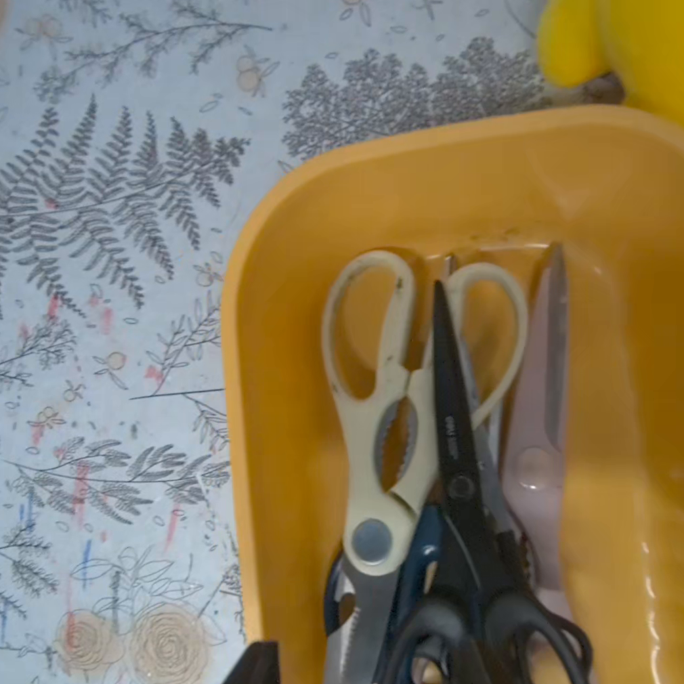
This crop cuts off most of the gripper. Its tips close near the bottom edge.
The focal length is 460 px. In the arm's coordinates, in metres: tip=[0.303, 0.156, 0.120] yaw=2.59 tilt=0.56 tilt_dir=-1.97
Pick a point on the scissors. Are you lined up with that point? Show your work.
Scissors: pixel (383, 515)
Where the gripper would land: (387, 572)
Offset right in the image ≈ -0.001 m
Offset up in the image ≈ 0.019 m
Image right, in the arm's axes = (cos(yaw), sin(yaw)) = (cos(2.59), sin(2.59)) = (-0.852, 0.524)
Image up, in the arm's axes = (-sin(yaw), cos(yaw)) = (-0.524, -0.852)
Move = offset right × image right + offset up × image up = -0.001 × (-0.852, 0.524) + 0.019 × (-0.524, -0.852) = (-0.009, -0.017) m
Goal = tip + move = (0.303, 0.156) + (-0.009, -0.017) = (0.294, 0.139) m
Length of the move = √((-0.009)² + (-0.017)²) = 0.019 m
Lined up (within 0.02 m)? 0.019 < 0.02, so yes
